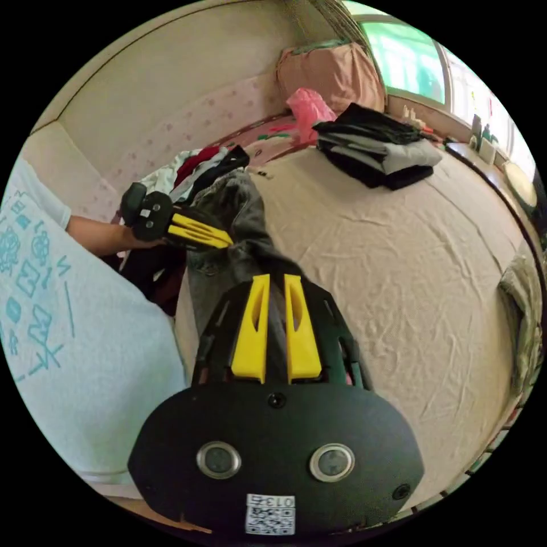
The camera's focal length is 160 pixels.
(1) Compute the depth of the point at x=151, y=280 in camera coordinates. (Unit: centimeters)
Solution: 56 centimeters
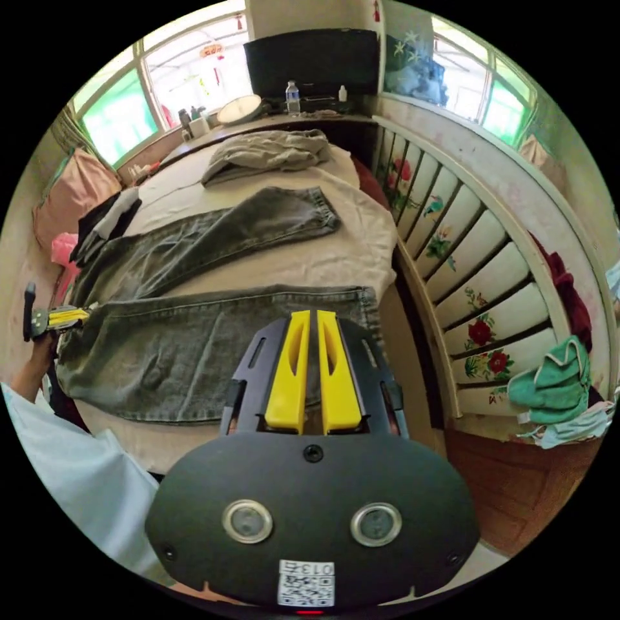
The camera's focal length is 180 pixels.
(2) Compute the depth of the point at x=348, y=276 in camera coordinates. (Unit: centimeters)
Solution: 33 centimeters
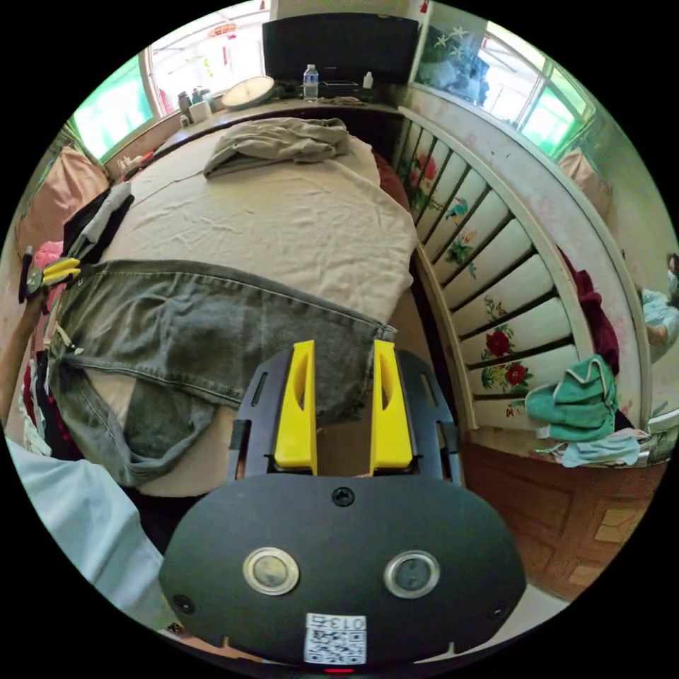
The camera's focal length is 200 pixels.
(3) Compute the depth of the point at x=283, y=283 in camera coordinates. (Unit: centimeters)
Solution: 34 centimeters
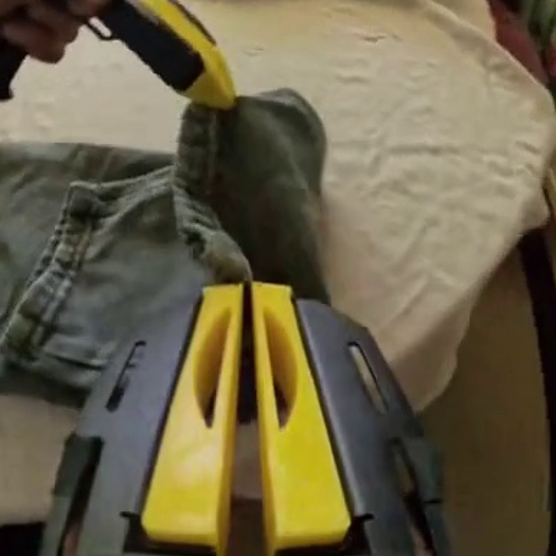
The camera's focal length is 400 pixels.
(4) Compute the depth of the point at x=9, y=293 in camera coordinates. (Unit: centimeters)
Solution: 30 centimeters
